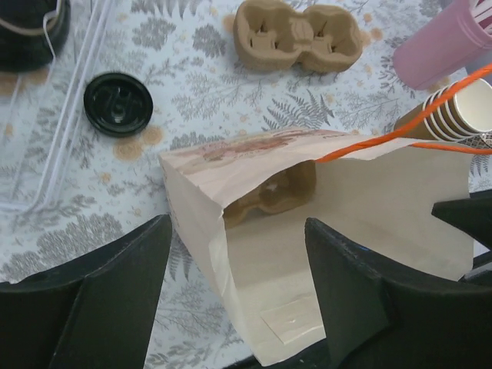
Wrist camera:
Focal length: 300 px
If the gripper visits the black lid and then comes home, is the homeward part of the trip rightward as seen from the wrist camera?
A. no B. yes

B

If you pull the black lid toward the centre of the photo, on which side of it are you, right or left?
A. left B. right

B

